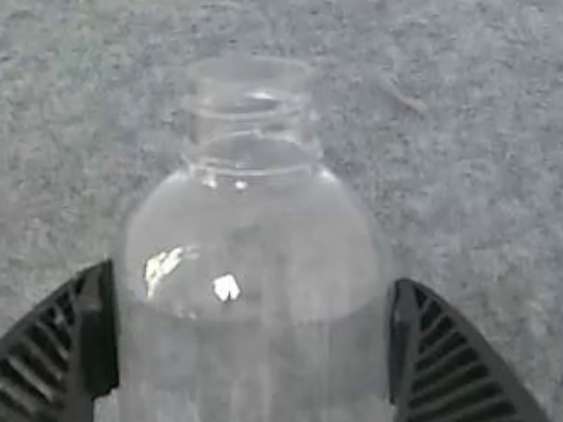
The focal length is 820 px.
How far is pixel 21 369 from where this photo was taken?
108mm

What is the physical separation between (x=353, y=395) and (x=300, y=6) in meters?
0.29

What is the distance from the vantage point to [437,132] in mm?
335

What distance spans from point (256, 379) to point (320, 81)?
0.810ft

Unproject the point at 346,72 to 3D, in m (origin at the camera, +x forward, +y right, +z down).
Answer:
(0.360, 0.029, -0.061)

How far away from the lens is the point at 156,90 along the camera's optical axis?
1.174 feet

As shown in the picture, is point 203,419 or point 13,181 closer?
point 203,419

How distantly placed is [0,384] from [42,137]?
0.25 metres

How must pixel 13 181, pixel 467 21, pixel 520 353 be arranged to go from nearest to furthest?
pixel 520 353, pixel 13 181, pixel 467 21

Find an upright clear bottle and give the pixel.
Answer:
(245, 274)

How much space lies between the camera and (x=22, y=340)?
112mm

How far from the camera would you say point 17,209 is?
1.043 feet

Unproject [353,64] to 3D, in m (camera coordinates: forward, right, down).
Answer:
(0.364, 0.032, -0.065)

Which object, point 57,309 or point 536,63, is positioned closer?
point 57,309

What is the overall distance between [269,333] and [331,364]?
1.1cm

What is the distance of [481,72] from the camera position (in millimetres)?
357

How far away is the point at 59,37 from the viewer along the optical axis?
0.38 metres

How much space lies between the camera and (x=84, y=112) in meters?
0.35
